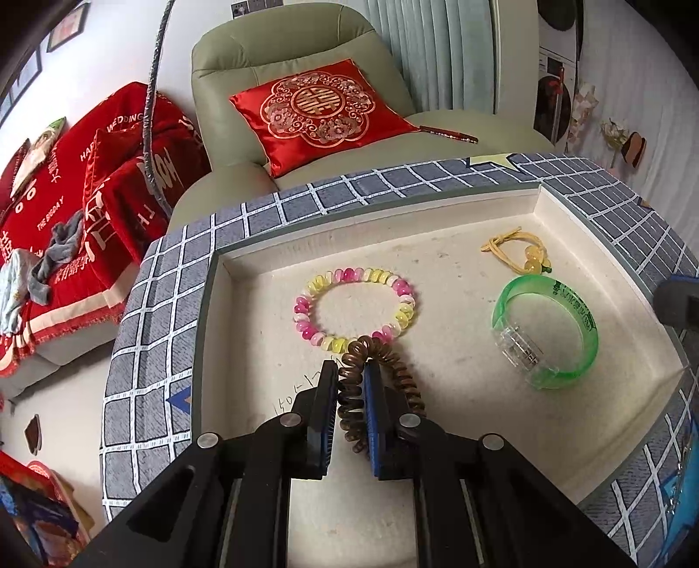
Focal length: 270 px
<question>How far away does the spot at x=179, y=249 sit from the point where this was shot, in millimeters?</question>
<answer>Looks like 249 mm.</answer>
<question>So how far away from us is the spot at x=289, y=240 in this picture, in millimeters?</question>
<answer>Close to 184 mm.</answer>
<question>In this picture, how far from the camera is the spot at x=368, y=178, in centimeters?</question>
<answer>28.2 cm.</answer>
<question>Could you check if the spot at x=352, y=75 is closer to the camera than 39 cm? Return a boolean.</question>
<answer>False</answer>
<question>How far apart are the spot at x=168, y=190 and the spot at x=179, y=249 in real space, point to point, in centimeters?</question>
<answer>That's roughly 67.8 cm.</answer>
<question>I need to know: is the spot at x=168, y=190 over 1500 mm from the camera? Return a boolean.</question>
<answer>False</answer>
